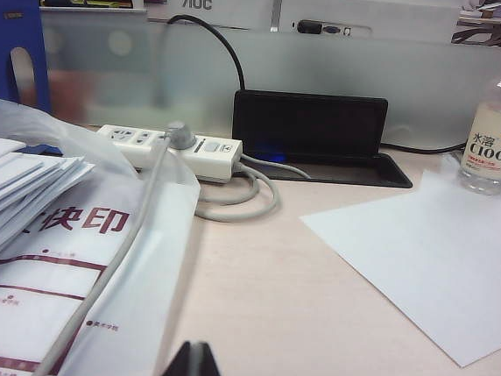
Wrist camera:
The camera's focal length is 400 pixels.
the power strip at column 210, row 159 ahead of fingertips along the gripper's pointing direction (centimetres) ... 36.4
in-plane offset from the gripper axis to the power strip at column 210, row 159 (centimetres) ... 2.2 left and 11.8 down
